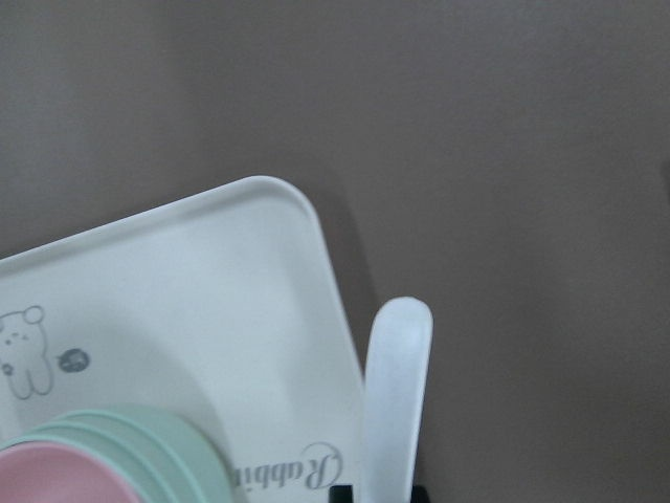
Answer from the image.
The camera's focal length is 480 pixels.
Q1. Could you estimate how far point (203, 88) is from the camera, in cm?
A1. 28.3 cm

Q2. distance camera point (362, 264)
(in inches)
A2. 10.3 in

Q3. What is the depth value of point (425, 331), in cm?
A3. 11.2 cm

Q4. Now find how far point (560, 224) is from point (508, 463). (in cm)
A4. 12.4 cm

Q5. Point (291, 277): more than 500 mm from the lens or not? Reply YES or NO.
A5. NO

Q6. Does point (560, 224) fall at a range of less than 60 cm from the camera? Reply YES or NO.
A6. YES

